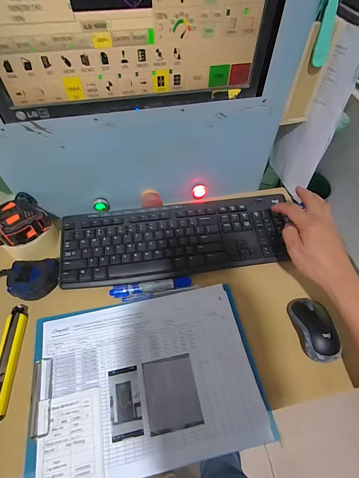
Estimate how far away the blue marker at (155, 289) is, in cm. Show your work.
Edge pixels: (109, 294), (191, 282)
Actual size across the line of sight ≈ 14.0 cm
Size in pixels = √((191 - 109)² + (294 - 282)²) = 83 px
Focal length ≈ 270 px
Distance from the camera = focal length · actual size / size in pixels = 270 · 14.0 / 83 = 45.5 cm
